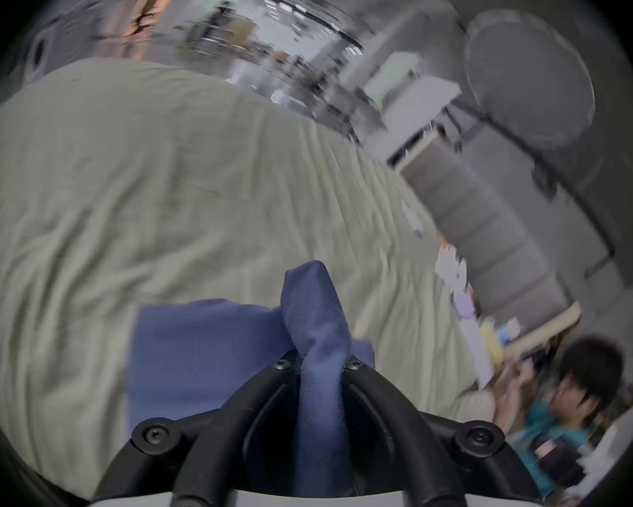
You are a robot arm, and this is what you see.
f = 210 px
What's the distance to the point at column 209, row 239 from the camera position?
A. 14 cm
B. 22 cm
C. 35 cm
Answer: B
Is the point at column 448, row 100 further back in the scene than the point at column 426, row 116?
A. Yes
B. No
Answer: B
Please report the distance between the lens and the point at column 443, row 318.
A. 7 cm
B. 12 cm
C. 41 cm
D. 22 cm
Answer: C
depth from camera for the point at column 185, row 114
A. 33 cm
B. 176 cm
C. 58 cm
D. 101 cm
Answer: A
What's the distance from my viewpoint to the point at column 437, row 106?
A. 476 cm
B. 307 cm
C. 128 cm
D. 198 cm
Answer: D
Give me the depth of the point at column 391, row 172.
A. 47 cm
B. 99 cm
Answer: B
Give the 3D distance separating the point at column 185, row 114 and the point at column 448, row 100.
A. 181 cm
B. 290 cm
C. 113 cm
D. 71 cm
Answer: B
